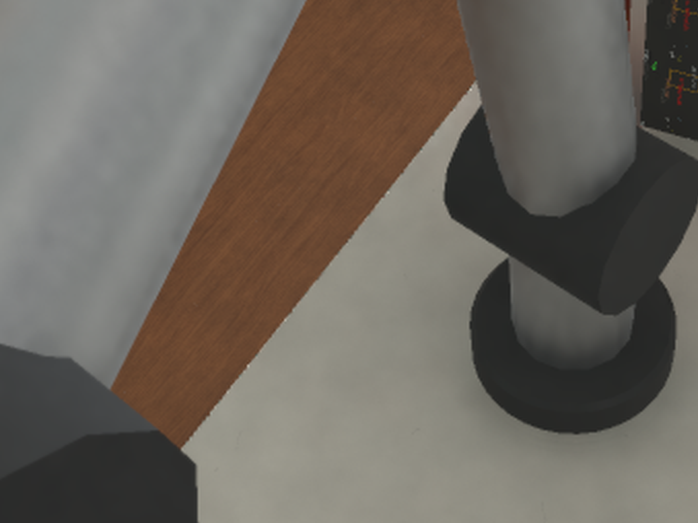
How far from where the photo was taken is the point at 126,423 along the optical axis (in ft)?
1.046

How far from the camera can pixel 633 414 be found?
91.9cm

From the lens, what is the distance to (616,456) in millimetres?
912

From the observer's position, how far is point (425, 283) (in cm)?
101.0

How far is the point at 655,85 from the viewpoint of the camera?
102.8 cm

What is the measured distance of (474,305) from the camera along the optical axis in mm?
954

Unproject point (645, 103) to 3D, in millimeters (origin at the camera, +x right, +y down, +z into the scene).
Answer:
(225, -119, 1049)

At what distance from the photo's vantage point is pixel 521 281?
865mm

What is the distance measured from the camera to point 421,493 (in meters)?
0.915

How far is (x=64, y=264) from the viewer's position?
33.3 cm
